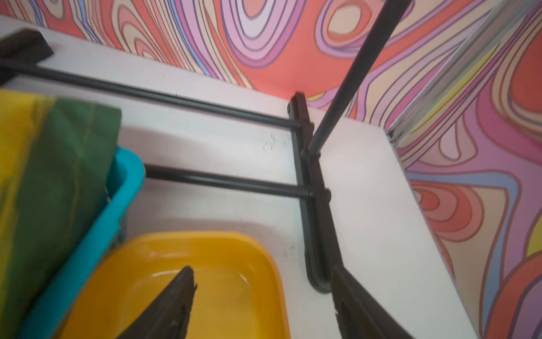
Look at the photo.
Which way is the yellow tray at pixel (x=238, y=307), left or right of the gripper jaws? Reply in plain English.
To line up with the yellow tray at pixel (x=238, y=307), the gripper must shift left.
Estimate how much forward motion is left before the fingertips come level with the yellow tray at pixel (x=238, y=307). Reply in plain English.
The approach-axis offset between the TCP and the yellow tray at pixel (x=238, y=307) is 2.4in.
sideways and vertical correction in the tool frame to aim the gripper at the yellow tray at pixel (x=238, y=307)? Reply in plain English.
Aligning the claw with the yellow tray at pixel (x=238, y=307) in the tool frame takes 1.1in left and 5.2in down.
